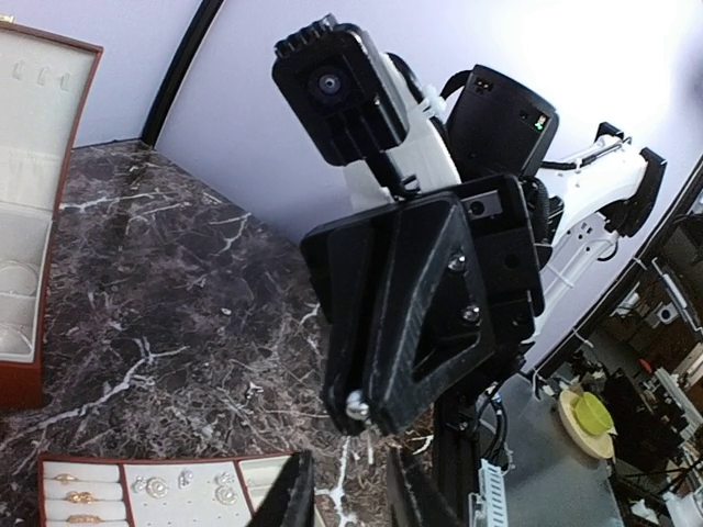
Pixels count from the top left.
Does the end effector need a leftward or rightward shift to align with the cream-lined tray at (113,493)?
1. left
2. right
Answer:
1. left
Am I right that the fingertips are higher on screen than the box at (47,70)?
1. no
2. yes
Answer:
1. no
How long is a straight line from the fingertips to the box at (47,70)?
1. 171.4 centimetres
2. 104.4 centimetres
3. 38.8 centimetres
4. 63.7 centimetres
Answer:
3. 38.8 centimetres
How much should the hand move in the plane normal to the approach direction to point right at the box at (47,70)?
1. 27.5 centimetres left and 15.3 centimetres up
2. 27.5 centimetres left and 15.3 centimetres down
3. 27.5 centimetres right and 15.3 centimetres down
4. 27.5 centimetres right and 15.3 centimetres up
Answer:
1. 27.5 centimetres left and 15.3 centimetres up
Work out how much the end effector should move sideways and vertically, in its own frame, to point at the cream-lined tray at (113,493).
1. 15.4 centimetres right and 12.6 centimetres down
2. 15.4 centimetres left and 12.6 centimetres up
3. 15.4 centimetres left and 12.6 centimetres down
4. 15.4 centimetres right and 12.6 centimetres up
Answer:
3. 15.4 centimetres left and 12.6 centimetres down
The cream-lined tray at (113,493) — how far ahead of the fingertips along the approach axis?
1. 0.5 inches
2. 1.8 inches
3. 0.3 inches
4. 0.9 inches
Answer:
2. 1.8 inches
